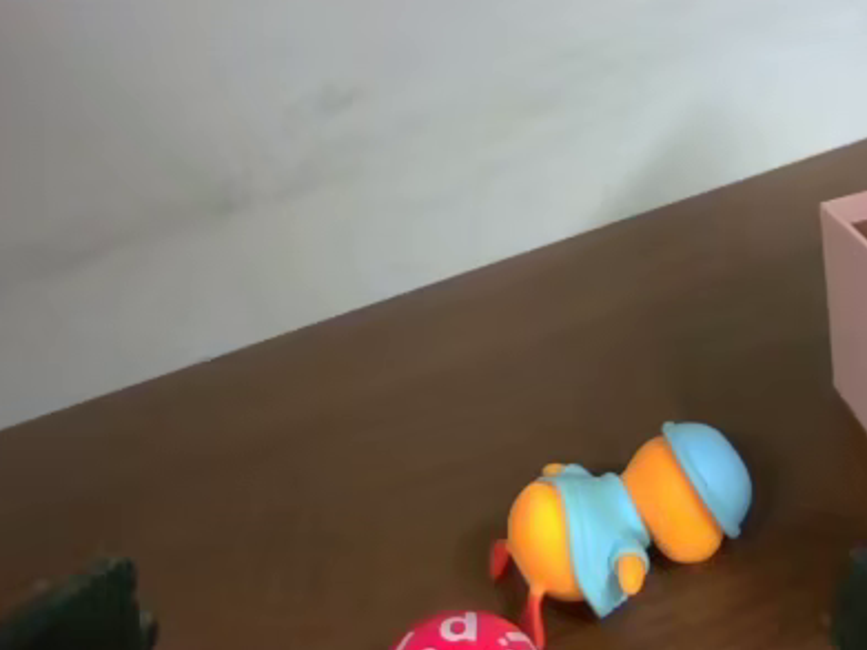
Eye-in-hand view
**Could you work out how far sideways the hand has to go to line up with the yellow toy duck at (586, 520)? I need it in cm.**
3.6 cm to the right

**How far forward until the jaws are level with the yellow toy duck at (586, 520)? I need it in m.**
0.153 m

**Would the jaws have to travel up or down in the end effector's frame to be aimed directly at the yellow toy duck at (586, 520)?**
down

